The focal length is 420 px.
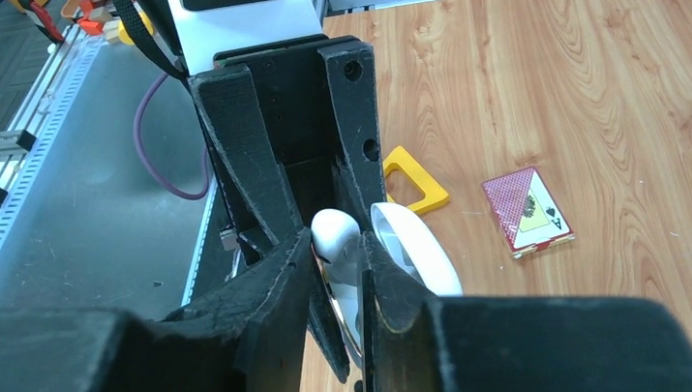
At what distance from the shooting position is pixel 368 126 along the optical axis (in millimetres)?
168

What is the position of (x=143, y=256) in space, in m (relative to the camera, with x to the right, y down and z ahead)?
(-0.270, 0.080, 0.558)

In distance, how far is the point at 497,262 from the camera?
1.466 ft

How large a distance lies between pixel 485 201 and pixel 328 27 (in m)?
0.412

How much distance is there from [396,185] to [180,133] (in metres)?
0.360

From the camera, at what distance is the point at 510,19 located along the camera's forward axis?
1.995ft

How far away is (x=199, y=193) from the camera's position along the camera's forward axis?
587 mm

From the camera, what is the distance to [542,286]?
42.5 centimetres

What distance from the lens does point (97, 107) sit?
0.738m

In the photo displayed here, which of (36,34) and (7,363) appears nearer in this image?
(7,363)

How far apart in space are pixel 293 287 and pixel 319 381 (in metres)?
0.361

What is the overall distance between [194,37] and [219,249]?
1.345 feet

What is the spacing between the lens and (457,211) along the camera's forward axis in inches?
19.12

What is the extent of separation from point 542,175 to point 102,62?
2.664 ft

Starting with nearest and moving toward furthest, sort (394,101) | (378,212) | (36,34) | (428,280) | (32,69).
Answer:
(428,280) → (378,212) → (394,101) → (32,69) → (36,34)

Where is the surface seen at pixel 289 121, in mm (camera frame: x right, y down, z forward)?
(-23, -31, 170)

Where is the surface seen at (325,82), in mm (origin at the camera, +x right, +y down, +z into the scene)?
(-8, -45, 163)

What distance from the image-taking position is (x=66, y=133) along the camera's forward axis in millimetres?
724

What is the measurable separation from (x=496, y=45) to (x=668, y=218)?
316 millimetres

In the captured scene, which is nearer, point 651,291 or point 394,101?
point 651,291

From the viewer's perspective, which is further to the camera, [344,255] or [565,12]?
[565,12]

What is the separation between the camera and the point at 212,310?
0.261 ft

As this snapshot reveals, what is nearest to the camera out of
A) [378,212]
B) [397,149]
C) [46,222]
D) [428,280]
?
[428,280]
